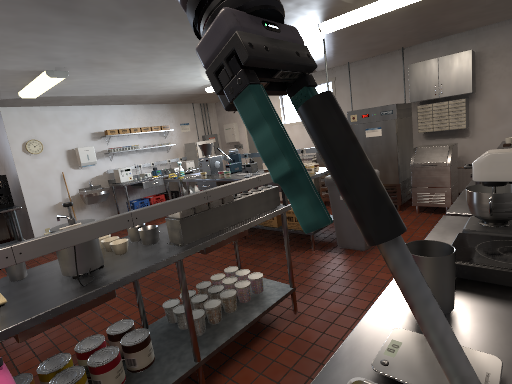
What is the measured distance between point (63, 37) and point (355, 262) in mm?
3462

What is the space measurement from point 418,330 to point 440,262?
18.3 cm

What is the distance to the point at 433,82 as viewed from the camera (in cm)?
455.4

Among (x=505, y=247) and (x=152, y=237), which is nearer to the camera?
(x=505, y=247)

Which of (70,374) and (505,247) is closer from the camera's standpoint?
(505,247)

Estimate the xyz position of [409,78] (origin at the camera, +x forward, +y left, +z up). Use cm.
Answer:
(474.6, -233.5, 172.7)

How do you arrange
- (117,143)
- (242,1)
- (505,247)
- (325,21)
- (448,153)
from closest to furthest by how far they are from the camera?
(242,1), (505,247), (325,21), (448,153), (117,143)

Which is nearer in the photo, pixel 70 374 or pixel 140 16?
pixel 70 374

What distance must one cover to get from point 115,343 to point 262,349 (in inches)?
37.25

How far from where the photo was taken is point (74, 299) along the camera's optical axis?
125.3cm

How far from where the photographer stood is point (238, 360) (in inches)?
81.62

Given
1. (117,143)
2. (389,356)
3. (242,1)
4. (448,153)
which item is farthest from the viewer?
(117,143)

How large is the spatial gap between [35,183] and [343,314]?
530.0 cm

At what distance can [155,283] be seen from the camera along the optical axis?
3.440 meters

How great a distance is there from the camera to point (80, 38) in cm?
276.8

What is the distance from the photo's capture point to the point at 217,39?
0.200 metres

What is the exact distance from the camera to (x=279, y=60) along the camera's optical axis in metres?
0.209

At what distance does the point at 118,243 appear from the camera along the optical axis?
1.785m

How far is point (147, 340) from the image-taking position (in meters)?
1.771

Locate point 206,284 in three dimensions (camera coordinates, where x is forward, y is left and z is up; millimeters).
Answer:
(2431, 386, -721)

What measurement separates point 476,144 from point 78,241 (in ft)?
17.429

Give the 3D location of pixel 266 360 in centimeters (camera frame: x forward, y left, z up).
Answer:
(203.8, -6.9, -110.0)

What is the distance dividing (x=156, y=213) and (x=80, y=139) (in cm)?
511.4
